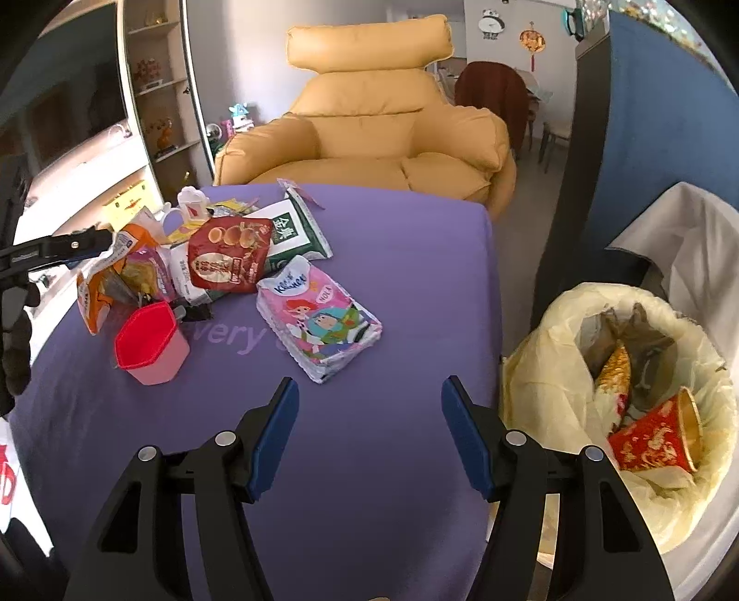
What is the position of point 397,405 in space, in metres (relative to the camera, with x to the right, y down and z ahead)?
(0.017, 0.059, 0.173)

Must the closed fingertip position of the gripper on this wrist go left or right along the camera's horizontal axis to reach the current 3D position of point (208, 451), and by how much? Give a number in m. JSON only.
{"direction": "left", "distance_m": 0.048}

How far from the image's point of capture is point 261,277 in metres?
0.250

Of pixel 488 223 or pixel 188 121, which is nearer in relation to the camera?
pixel 488 223

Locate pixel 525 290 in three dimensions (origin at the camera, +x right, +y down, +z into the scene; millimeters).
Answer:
(611, -82, 1007)

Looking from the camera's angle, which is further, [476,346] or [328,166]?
[328,166]

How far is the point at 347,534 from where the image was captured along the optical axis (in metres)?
0.118

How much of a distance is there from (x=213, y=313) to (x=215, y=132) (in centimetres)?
209.1

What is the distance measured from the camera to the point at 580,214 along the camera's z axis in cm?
45.1

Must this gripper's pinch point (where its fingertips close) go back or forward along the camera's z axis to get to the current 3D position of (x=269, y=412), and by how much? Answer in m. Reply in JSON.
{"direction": "back", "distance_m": 0.038}

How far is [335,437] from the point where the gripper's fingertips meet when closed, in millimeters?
54

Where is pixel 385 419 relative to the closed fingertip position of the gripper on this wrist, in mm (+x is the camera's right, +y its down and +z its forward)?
(9, 30, 38)

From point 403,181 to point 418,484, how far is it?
54.7 centimetres

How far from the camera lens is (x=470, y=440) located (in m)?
0.080

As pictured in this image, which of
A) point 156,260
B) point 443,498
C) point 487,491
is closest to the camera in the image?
point 487,491

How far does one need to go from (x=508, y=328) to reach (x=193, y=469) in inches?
38.07

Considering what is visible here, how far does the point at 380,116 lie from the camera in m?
0.818

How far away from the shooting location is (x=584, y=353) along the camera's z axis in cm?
20.6

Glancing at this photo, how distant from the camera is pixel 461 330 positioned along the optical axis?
0.699ft

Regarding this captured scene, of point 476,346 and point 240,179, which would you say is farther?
point 240,179

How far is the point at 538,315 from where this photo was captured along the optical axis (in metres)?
0.752

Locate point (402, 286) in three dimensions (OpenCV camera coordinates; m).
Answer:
(0.029, -0.022, 0.250)

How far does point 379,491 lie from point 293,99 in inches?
119.18

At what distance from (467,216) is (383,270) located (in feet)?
0.521

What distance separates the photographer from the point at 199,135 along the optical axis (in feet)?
4.478

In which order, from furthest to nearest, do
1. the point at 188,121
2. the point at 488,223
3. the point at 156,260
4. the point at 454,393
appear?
the point at 188,121, the point at 488,223, the point at 156,260, the point at 454,393

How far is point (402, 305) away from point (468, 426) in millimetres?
155
